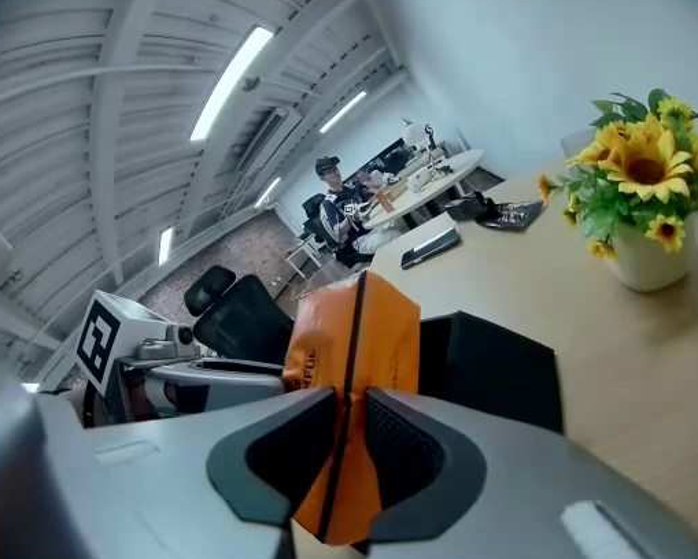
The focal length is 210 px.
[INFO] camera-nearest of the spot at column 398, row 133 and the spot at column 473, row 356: spot at column 473, row 356
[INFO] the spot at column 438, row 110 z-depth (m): 3.0
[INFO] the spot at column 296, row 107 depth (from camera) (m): 3.1
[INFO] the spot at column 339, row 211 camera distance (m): 1.7
